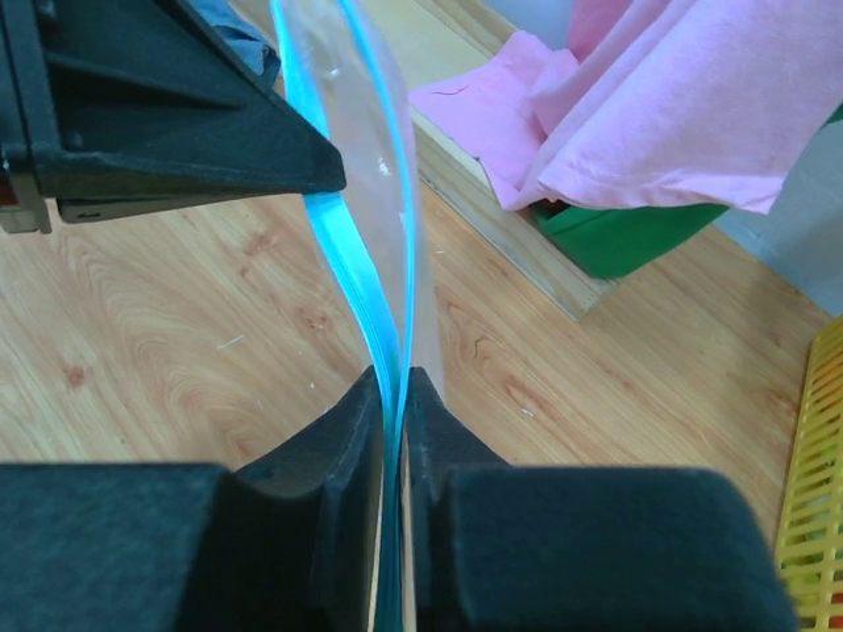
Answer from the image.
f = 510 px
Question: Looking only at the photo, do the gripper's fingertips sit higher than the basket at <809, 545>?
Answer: Yes

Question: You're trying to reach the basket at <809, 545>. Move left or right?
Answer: Right

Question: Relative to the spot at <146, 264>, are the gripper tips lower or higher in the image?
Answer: Lower

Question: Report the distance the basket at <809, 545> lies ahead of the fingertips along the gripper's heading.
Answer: Approx. 2.1 centimeters

